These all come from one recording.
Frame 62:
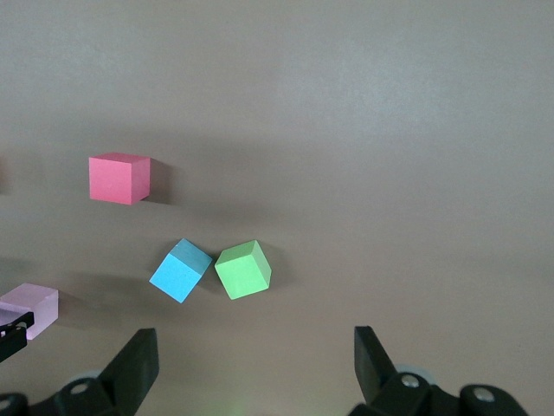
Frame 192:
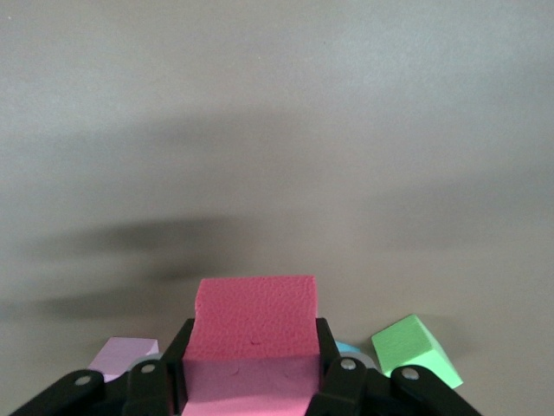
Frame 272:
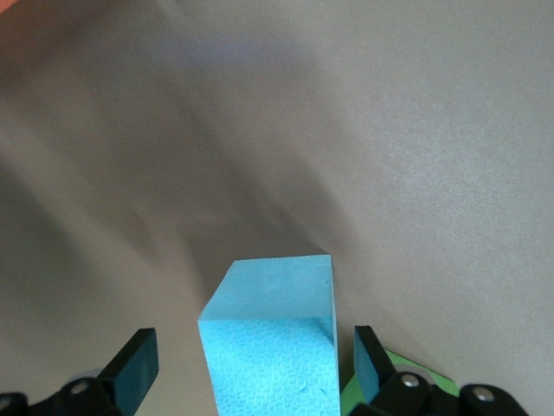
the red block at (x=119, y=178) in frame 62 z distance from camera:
0.45 m.
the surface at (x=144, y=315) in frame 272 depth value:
0.22 m.
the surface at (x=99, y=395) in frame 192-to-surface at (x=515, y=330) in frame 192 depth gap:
0.29 m.
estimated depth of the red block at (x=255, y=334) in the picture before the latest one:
0.14 m.
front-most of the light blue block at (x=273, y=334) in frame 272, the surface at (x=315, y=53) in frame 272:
The light blue block at (x=273, y=334) in frame 272.
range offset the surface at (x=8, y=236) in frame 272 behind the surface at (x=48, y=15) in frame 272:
0.04 m.
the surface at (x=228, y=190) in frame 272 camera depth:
0.19 m.
